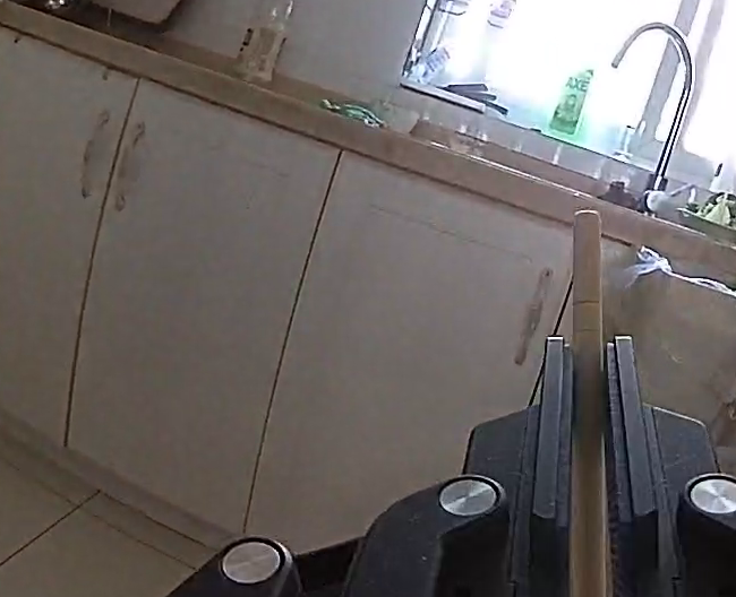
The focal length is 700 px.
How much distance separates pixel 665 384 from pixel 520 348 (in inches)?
9.01

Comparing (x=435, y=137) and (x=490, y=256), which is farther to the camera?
(x=435, y=137)

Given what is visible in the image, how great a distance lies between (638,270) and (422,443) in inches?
16.71

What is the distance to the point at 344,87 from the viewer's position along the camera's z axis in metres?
1.521

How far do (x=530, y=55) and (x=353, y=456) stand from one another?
3.235 feet

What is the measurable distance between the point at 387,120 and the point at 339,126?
474 mm

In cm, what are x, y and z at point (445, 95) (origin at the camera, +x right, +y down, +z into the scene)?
(16.5, -45.0, 150.2)

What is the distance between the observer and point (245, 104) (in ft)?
3.365

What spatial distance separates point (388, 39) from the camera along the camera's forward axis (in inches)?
58.78

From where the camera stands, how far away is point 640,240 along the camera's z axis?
909mm

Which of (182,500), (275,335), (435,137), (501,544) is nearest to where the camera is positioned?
(501,544)

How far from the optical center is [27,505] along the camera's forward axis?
111.4 centimetres

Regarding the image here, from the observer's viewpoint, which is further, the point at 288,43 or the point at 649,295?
the point at 288,43

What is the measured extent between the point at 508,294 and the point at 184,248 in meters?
0.511

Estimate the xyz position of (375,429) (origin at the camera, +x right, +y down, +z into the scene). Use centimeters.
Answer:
(0.5, 19.9, 106.3)

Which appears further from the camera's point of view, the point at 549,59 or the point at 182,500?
the point at 549,59

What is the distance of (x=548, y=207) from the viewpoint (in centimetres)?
94.7

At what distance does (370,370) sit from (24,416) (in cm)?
72.7

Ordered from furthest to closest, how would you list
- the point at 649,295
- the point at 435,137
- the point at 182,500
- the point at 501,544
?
1. the point at 435,137
2. the point at 182,500
3. the point at 649,295
4. the point at 501,544

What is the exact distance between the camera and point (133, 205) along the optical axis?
1.096 meters

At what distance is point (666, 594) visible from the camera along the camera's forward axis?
0.209 feet

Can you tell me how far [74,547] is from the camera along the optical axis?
1070 mm

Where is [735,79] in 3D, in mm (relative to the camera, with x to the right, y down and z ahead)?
(855, -512, 1417)
